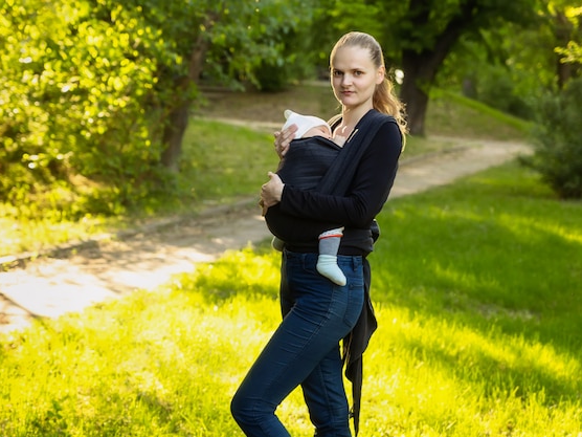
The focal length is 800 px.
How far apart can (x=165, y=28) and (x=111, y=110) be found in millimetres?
1355

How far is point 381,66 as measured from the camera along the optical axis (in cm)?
309

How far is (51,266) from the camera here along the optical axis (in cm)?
777

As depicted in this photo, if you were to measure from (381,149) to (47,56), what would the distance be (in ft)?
24.3

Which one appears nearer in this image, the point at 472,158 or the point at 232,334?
the point at 232,334

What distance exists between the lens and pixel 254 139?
20.7 metres

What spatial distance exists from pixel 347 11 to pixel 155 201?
549 inches

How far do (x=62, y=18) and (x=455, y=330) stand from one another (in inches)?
218

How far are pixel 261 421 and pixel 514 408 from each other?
232 centimetres

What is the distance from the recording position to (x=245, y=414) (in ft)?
9.33

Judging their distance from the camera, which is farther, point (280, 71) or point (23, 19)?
point (280, 71)

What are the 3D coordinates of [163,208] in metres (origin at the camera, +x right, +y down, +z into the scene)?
(-1.74, -0.14, 10.98)

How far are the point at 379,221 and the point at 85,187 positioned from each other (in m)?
4.25

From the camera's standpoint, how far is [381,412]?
4543 mm

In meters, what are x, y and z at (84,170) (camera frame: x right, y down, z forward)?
(-2.64, -0.61, 10.21)

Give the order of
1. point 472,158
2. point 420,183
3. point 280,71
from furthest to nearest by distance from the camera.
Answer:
point 280,71
point 472,158
point 420,183

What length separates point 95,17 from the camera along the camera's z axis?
10.1 m

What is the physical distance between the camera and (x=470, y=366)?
531cm

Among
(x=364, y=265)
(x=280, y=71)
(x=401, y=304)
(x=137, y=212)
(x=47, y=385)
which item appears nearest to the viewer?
(x=364, y=265)

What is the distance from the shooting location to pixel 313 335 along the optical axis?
288 centimetres

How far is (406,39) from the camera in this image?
25.0 m

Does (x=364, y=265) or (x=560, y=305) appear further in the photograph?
(x=560, y=305)

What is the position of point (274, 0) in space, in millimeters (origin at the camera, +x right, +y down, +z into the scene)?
(-232, -3103, 11435)
